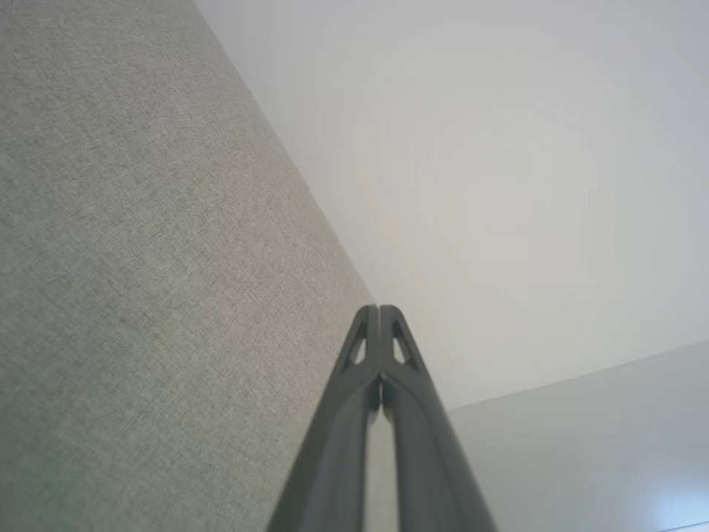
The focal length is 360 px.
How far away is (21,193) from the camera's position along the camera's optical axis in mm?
161

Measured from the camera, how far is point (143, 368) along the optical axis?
0.182 meters

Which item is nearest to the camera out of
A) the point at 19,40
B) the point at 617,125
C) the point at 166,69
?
the point at 19,40

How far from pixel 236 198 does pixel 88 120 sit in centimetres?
11.4

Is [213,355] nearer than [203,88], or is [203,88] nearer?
[213,355]

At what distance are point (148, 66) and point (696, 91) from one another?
0.588 meters

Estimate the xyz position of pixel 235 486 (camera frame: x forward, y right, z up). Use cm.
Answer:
(20.2, -6.4, -11.9)

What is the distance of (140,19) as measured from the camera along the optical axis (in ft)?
0.930

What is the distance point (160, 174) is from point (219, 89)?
0.159 meters

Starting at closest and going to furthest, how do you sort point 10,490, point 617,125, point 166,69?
point 10,490 < point 166,69 < point 617,125

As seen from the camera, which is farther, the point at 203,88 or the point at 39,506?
the point at 203,88

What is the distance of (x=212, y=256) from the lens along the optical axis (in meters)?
0.250

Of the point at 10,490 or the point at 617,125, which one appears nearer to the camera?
the point at 10,490

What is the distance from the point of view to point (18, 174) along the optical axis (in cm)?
16.2

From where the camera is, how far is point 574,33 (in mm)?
397

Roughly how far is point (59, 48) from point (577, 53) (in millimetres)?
498

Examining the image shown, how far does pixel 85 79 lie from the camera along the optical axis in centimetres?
21.2

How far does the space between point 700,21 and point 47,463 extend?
2.158 ft

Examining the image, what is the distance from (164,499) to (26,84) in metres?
0.209

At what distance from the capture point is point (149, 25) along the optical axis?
11.44 inches

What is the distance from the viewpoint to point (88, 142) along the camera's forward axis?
0.199 metres

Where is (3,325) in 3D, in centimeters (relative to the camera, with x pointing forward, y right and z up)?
(14.2, -13.2, -2.2)

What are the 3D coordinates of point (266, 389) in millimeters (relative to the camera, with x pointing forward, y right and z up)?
(246, -57, -81)
